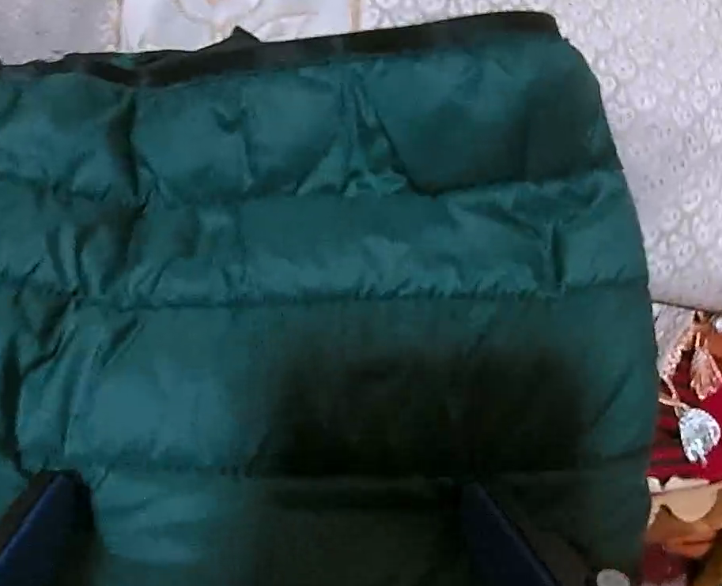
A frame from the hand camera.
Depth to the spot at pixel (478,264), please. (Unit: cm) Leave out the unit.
13.1

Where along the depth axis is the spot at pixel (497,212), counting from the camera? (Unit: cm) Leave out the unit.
13.7

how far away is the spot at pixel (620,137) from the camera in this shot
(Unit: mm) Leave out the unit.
207

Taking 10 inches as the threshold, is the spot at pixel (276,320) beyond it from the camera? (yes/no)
No.

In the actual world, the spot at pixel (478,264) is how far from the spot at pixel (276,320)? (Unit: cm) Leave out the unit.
5.7

